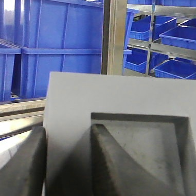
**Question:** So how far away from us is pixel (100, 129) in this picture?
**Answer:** 4.5 inches

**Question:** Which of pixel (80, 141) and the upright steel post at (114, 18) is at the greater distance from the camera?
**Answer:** the upright steel post at (114, 18)

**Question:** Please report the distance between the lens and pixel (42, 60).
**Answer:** 30.5 inches

